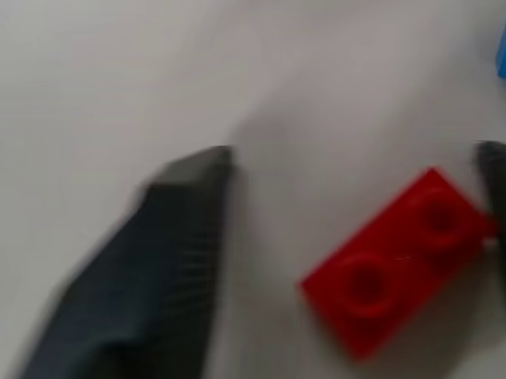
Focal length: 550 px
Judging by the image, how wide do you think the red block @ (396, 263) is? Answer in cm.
1.6 cm

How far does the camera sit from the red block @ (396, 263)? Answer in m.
0.090 m

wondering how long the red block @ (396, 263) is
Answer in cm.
3.2 cm

